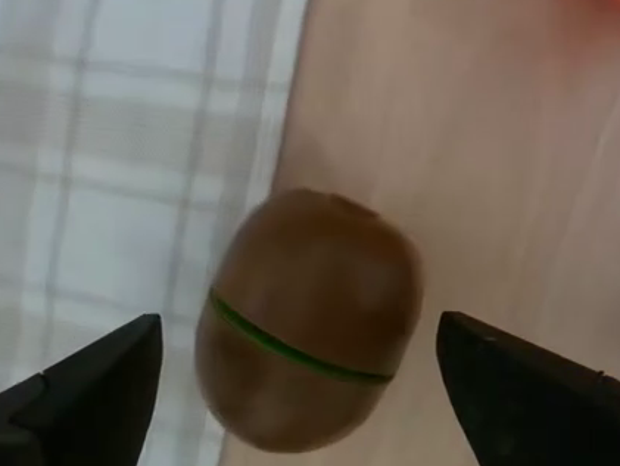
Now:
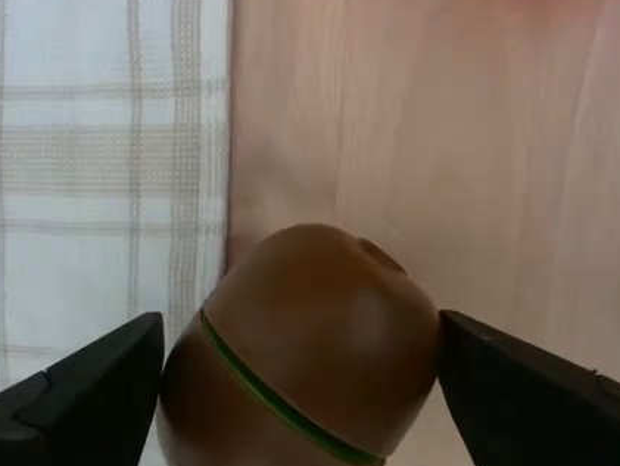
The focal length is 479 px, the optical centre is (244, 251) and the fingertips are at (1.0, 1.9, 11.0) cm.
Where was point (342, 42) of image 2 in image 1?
[396, 62]
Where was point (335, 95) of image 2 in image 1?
[382, 106]
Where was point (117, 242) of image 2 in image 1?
[168, 208]
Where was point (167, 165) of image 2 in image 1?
[224, 149]
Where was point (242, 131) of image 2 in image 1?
[295, 127]
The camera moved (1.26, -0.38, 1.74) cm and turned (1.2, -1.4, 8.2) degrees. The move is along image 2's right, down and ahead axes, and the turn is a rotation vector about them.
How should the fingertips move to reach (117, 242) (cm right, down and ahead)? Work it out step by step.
Match in image 1: (168, 208)
Lens distortion: small
With the camera's turn undone = (168, 208) rotated by (-1.2, 1.4, -8.2) degrees = (175, 229)
Disparity in x = 175 - 117 = 58 px
Pixels from centre = 175 - 244 = -69 px
Depth = (focal length * move right - pixels from centre * move ahead) / disparity = (479 * 1.26 - (-69) * 1.74) / 58 = (603.54 - (-120.06)) / 58 = 723.6 / 58 = 12.5 cm
Right of the camera = (x - centre x) * depth / focal length = (117 - 244) * 12.5 / 479 = -3.3 cm
Down from the camera = (y - centre y) * depth / focal length = (242 - 251) * 12.5 / 479 = -0.2 cm
From the fingertips = (right, down, depth) - fingertips = (-3.3, -0.2, 12.5) - (1.0, 1.9, 11.0) = (-4.3, -2.1, 1.5) cm
Would closing now pinch that exact spot? no
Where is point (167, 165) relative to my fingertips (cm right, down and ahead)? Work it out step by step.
Match in image 1: (224, 149)
Lens distortion: small
With the camera's turn undone = (224, 149) rotated by (-1.2, 1.4, -8.2) degrees = (222, 163)
Disparity in x = 222 - 167 = 55 px
Pixels from centre = 222 - 244 = -22 px
Depth = (focal length * move right - pixels from centre * move ahead) / disparity = (479 * 1.26 - (-22) * 1.74) / 55 = (603.54 - (-38.28)) / 55 = 641.82 / 55 = 11.7 cm
Right of the camera = (x - centre x) * depth / focal length = (167 - 244) * 11.7 / 479 = -1.9 cm
Down from the camera = (y - centre y) * depth / focal length = (165 - 251) * 11.7 / 479 = -2.1 cm
From the fingertips = (right, down, depth) - fingertips = (-1.9, -2.1, 11.7) - (1.0, 1.9, 11.0) = (-2.9, -4.0, 0.7) cm
Would closing now pinch that exact spot? no
